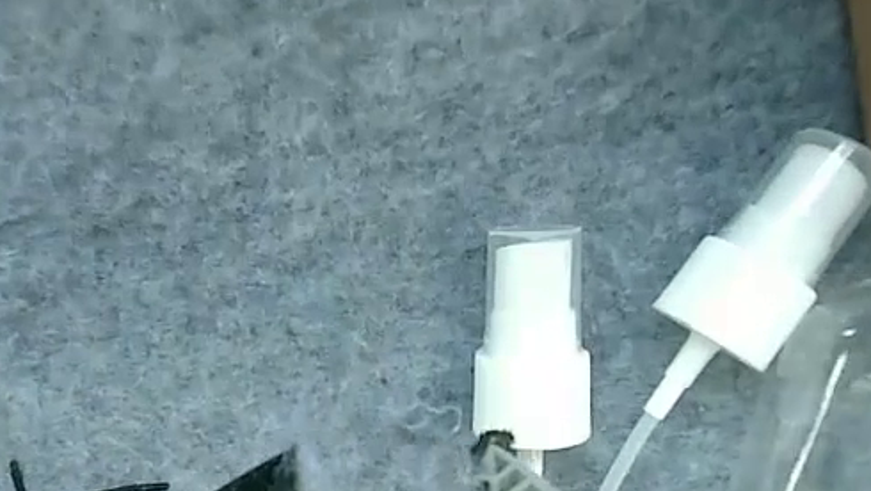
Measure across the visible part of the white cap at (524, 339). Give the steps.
Real size: about 1.8 cm
Endpoints: (486, 339), (580, 339)
Apparent size = 580 - 486 = 94 px
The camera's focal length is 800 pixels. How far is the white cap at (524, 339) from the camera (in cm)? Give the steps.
Distance = focal length * real size / apparent size = 800 * 1.8 / 94 = 15.3 cm
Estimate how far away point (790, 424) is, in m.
0.17
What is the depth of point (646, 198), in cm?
15.9
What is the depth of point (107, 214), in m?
0.17
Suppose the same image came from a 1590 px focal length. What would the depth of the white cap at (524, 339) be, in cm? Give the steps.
Distance = focal length * real size / apparent size = 1590 * 1.8 / 94 = 30.4 cm
